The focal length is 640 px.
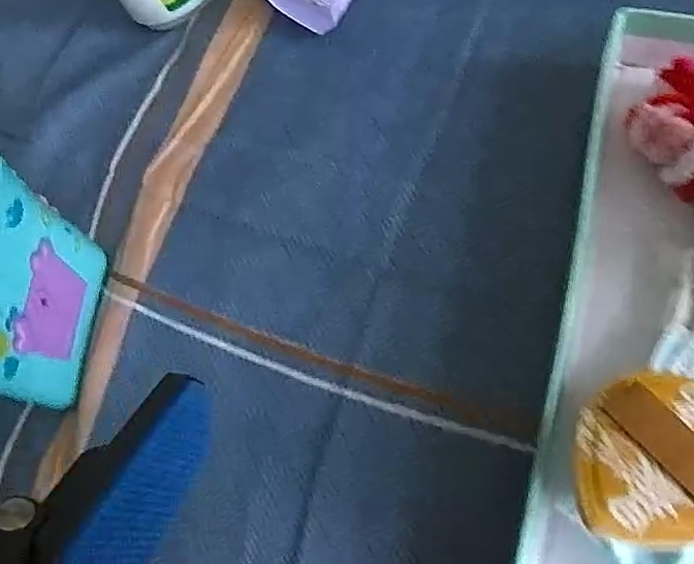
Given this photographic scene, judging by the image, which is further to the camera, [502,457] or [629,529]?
[502,457]

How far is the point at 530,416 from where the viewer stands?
0.186 m

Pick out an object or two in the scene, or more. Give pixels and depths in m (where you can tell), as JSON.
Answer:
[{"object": "red-and-pink hair tie", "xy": [688, 127]}, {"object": "round orange tin", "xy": [657, 463], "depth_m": 0.135}, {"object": "shallow green-rimmed tray", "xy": [579, 293]}, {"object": "blue plaid cloth", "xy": [419, 106], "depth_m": 0.237}]

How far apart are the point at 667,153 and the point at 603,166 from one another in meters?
0.029

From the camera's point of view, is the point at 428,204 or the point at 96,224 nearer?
the point at 428,204

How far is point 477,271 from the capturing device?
208mm

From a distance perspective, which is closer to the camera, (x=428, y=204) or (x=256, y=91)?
(x=428, y=204)

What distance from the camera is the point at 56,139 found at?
28.6 cm

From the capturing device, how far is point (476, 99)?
0.231 m

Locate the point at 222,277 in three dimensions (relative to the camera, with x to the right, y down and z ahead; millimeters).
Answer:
(-46, -1, 233)

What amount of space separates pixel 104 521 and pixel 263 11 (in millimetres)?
253

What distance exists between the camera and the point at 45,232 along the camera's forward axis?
21.3 cm

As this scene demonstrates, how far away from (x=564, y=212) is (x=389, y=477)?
0.346 ft

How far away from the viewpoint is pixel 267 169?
0.805 feet

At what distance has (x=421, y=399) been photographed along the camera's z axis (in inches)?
7.79

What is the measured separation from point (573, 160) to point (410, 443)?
113 mm

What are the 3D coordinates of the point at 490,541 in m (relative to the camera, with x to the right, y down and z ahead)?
(0.039, 0.079, 0.176)

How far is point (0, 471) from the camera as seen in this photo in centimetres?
23.1
